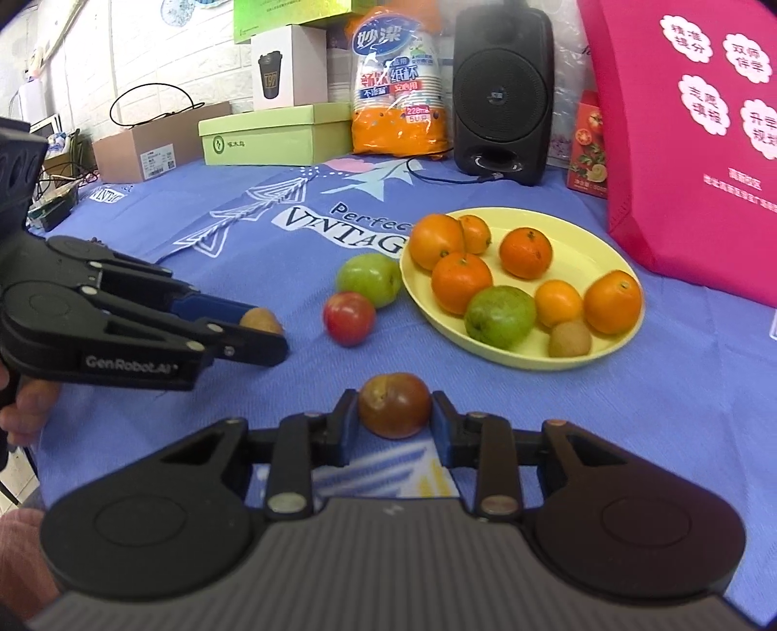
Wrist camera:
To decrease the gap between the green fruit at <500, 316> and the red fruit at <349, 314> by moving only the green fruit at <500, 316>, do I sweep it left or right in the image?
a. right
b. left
b

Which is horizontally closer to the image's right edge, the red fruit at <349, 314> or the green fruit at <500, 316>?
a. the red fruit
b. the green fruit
b

